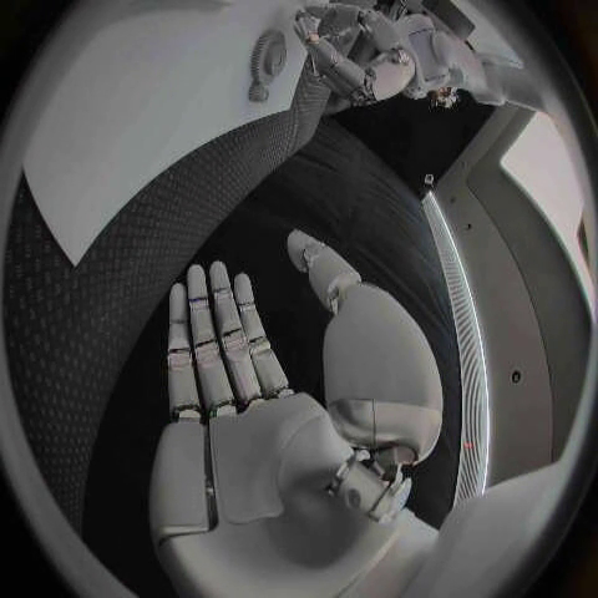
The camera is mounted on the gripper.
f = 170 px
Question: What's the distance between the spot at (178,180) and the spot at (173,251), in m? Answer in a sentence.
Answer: The spot at (178,180) and the spot at (173,251) sit about 0.077m from each other.

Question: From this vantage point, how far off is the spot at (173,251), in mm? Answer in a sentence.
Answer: In this image, the depth of the spot at (173,251) is roughly 178mm.

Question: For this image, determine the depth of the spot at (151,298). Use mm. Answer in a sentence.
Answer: The depth of the spot at (151,298) is 166mm.

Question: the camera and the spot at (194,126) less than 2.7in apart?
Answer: no

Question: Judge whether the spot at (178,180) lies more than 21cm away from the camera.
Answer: no

